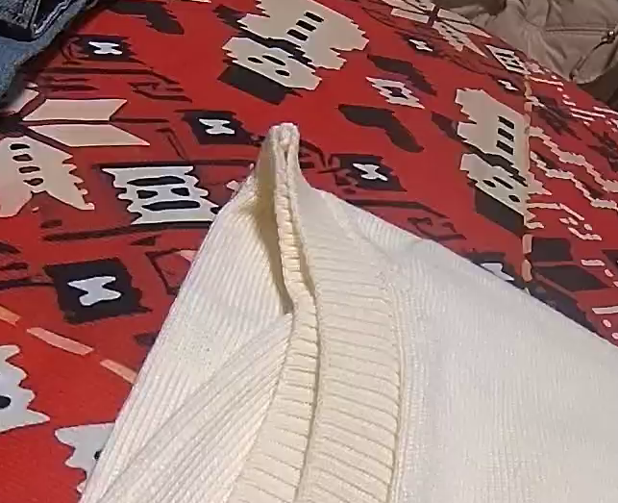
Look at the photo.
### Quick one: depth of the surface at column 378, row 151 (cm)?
33

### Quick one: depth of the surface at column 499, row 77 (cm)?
48

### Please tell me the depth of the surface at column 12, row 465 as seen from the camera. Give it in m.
0.16

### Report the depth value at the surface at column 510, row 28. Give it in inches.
35

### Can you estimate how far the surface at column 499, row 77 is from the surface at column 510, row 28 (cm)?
48

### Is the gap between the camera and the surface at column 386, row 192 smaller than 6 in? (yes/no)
no

